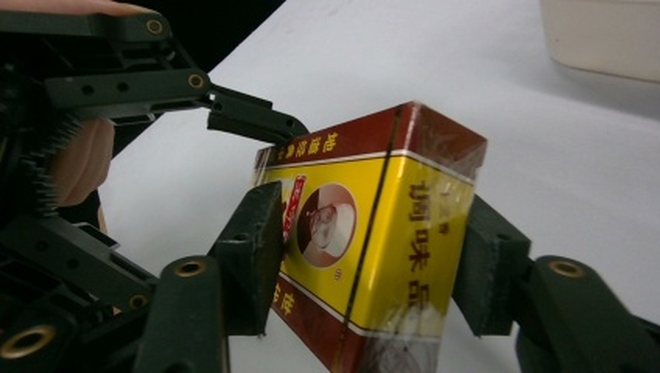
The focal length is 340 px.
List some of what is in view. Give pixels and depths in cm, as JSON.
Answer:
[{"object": "box", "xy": [389, 233], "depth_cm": 7.6}]

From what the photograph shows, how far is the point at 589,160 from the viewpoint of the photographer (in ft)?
0.491

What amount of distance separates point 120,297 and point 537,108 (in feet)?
0.674

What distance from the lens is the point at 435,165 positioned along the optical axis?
0.267 ft

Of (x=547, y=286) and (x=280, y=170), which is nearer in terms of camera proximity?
(x=547, y=286)

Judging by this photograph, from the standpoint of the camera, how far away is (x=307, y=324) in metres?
0.091

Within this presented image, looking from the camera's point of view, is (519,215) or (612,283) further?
(519,215)

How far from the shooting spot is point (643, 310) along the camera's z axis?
0.114 metres

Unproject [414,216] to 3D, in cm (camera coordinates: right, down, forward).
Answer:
(2.0, 0.7, 7.9)

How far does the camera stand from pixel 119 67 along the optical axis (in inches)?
4.75

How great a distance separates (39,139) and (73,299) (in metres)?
0.053

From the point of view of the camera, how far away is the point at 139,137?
0.421 meters

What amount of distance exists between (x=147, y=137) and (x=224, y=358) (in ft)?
1.383

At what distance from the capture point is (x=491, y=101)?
0.636ft

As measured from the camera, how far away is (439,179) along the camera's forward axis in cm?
8.3

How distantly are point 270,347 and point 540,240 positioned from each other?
0.451ft

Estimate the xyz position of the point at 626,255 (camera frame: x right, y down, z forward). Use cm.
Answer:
(11.0, 2.6, 12.5)

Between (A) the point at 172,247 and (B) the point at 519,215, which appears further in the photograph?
(A) the point at 172,247
